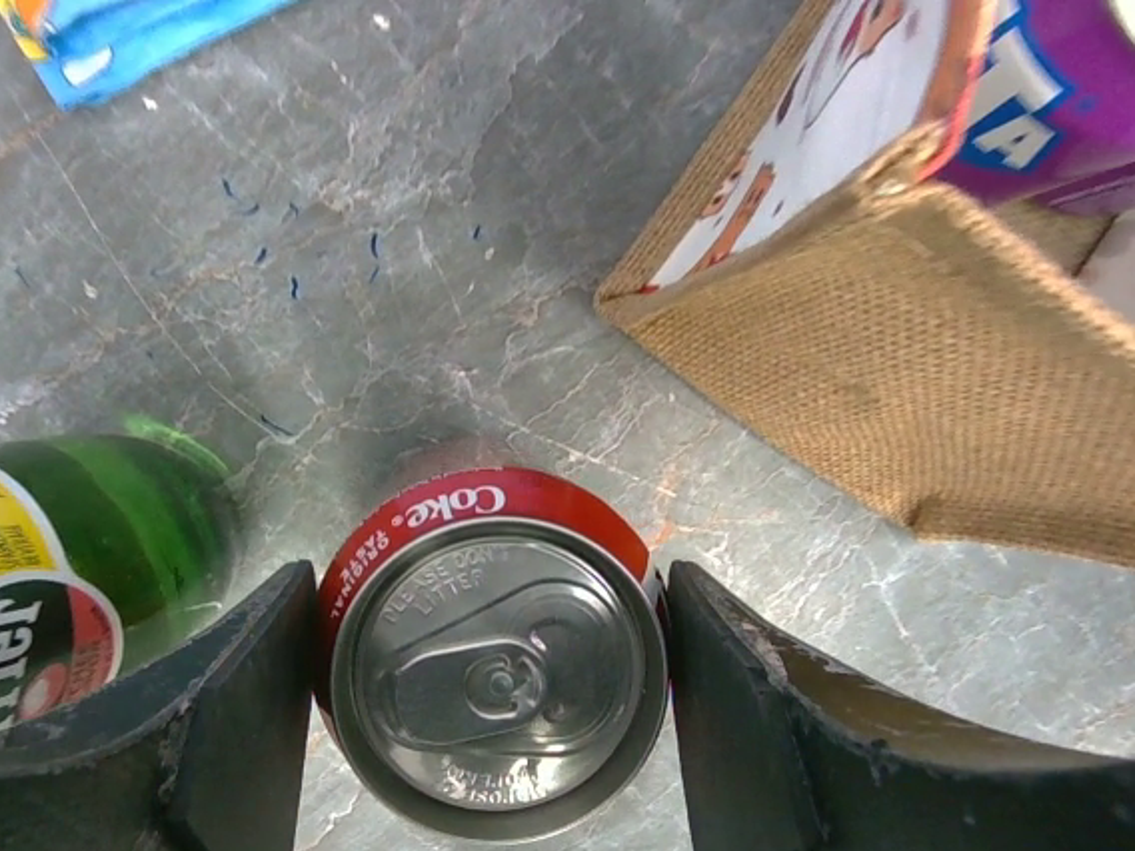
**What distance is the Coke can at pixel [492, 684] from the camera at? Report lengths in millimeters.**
The camera sees the Coke can at pixel [492, 684] at a depth of 124 millimeters.

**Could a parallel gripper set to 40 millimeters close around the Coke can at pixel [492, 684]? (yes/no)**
no

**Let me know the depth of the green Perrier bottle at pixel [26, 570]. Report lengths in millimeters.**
The estimated depth of the green Perrier bottle at pixel [26, 570] from the camera is 129 millimeters.

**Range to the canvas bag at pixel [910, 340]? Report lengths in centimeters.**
The distance between the lens and the canvas bag at pixel [910, 340] is 14.6 centimeters.

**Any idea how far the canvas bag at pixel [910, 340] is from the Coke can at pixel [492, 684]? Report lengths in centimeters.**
Measured in 3D, the distance from the canvas bag at pixel [910, 340] to the Coke can at pixel [492, 684] is 10.1 centimeters.

